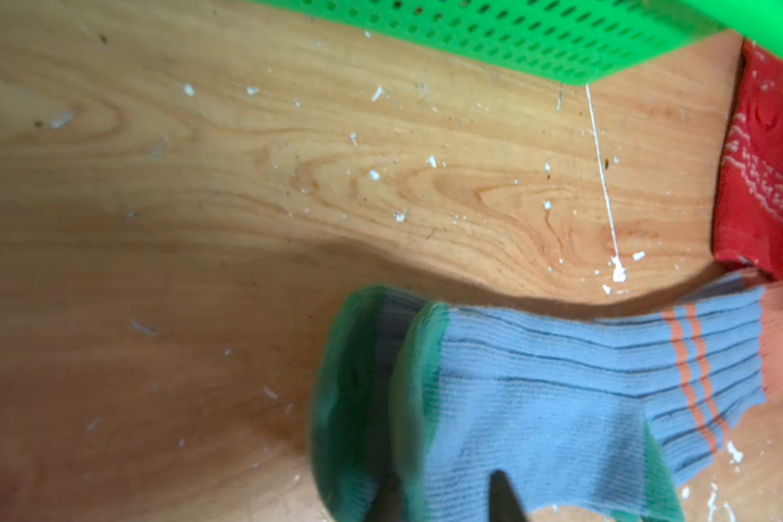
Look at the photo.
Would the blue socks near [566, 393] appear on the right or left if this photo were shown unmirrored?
Right.
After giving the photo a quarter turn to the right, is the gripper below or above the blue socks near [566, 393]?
Above.
